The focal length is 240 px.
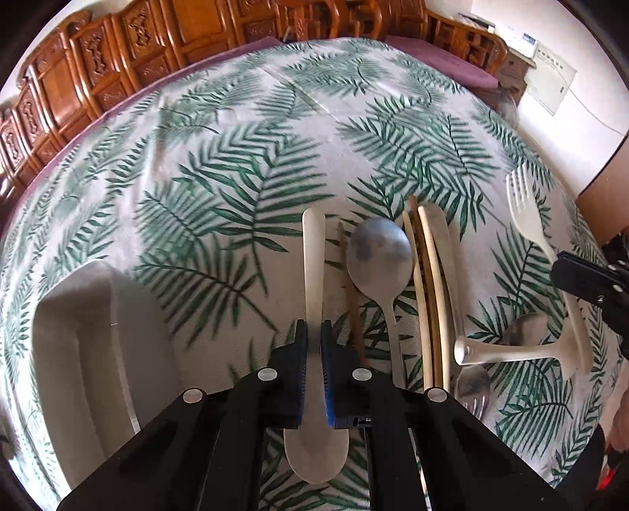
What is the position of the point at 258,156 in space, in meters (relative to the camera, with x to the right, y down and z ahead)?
(-0.050, -0.099, 0.194)

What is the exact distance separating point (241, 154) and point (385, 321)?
0.18 m

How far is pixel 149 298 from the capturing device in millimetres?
131

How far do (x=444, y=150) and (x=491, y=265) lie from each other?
0.13 m

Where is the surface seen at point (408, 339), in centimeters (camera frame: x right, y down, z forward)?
(5.7, 4.3, 13.3)

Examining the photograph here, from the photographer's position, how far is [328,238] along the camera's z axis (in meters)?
0.16

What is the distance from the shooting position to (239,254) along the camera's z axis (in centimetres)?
15.7

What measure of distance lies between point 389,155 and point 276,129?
0.372 feet

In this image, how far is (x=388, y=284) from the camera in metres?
0.14

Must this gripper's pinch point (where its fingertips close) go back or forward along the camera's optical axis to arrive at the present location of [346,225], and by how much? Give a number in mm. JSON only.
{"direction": "forward", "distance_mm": 33}

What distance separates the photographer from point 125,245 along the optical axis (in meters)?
0.17

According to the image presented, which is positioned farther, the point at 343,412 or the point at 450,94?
the point at 450,94

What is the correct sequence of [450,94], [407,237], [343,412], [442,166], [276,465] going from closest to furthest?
[343,412] → [276,465] → [407,237] → [442,166] → [450,94]

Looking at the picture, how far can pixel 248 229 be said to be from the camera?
0.17 meters

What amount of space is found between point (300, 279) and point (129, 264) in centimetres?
14.4

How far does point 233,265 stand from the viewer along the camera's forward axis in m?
0.15

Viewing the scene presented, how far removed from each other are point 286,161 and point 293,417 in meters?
0.18

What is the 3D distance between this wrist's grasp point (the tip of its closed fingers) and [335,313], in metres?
0.02

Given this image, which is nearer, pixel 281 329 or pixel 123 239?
pixel 281 329

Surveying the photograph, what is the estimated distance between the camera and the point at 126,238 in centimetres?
16.8

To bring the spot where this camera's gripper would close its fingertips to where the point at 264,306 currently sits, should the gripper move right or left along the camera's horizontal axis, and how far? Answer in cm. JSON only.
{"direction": "left", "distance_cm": 3.0}

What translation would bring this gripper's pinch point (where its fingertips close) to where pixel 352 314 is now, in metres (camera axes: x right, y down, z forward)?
(0.023, -0.007, 0.009)

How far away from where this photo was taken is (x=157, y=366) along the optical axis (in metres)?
0.10

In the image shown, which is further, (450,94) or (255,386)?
(450,94)

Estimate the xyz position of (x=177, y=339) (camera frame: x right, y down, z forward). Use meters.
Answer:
(-0.090, 0.047, 0.135)

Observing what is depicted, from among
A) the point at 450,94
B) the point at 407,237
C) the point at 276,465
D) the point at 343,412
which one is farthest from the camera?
the point at 450,94

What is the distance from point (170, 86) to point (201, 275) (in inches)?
17.01
